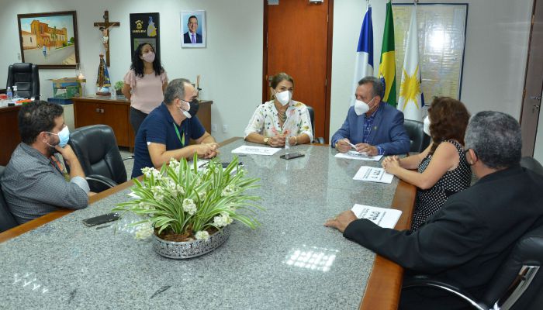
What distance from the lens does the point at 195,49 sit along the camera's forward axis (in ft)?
19.2

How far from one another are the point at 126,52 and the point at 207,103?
1596mm

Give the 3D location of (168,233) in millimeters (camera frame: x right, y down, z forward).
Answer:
(-320, 245, 1282)

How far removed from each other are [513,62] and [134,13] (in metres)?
4.99

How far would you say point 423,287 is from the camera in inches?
59.0

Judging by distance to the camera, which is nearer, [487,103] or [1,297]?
[1,297]

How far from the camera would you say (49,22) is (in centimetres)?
659

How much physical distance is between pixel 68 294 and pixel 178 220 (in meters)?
0.34

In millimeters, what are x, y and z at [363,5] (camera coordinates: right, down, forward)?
(1092, -1783, 4891)

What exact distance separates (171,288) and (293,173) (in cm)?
128

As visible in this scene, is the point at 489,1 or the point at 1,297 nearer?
the point at 1,297

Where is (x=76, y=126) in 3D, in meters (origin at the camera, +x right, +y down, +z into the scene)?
(-2.90, -0.42, 6.12)

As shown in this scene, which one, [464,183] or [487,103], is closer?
[464,183]

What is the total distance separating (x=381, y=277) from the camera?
1197 mm

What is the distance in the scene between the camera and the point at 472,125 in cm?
145

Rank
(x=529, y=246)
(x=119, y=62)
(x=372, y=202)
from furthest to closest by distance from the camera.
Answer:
(x=119, y=62)
(x=372, y=202)
(x=529, y=246)

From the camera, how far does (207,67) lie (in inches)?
230

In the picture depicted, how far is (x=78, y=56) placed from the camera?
651cm

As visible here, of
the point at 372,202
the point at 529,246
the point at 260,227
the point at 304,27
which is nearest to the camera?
the point at 529,246

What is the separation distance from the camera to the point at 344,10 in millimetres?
4992

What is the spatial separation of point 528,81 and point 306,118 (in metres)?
2.68

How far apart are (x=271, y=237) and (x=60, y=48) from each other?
21.4 ft

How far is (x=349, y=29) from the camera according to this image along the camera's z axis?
501 centimetres
